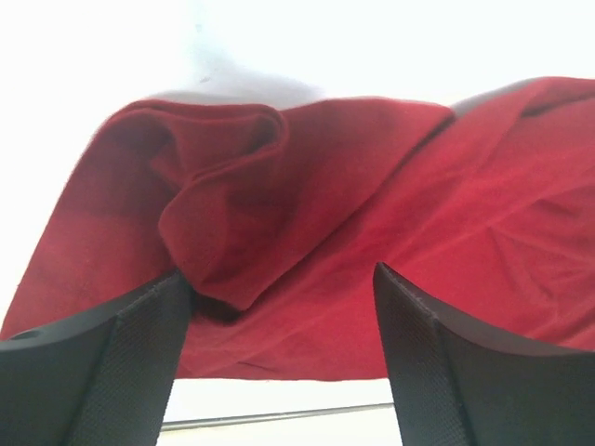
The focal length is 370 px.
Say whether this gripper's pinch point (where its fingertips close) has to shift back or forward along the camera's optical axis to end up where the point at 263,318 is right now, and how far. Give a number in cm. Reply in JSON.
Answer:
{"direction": "forward", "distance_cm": 3.6}

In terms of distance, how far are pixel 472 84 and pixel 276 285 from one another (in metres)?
0.14

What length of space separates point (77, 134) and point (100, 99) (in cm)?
1.6

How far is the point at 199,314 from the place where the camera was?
174 mm

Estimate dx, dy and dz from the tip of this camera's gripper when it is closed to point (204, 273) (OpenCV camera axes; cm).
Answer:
(-3.4, 0.4, 0.7)

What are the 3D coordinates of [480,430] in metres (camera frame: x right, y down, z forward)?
(0.033, 0.037, 0.066)

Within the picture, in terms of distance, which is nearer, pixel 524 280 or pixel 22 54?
pixel 22 54

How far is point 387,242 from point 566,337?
0.34m

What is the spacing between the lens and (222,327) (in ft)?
0.58

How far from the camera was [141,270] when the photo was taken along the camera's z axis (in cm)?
17.2

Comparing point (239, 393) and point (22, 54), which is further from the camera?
point (239, 393)

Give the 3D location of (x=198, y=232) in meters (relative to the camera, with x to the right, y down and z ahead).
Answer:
(-0.041, 0.003, 0.151)

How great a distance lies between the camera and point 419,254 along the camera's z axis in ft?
0.65

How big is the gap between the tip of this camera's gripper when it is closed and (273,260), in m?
0.02

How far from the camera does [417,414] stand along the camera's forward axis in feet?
0.30

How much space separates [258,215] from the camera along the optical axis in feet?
0.54

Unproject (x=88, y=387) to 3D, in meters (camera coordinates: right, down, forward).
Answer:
(-0.042, 0.033, 0.073)

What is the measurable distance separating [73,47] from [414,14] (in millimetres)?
126

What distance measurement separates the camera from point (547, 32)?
173mm

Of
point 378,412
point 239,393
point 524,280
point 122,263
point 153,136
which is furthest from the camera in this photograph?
point 378,412

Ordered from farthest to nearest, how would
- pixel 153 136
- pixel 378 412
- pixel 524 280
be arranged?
pixel 378 412 → pixel 524 280 → pixel 153 136

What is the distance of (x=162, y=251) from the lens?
0.17m

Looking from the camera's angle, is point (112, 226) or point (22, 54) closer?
point (22, 54)

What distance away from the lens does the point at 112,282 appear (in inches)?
6.68

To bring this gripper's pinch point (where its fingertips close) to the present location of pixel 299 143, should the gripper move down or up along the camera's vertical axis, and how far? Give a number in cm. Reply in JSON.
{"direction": "up", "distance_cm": 5.2}

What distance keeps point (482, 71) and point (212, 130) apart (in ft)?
0.43

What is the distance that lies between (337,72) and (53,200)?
12.4cm
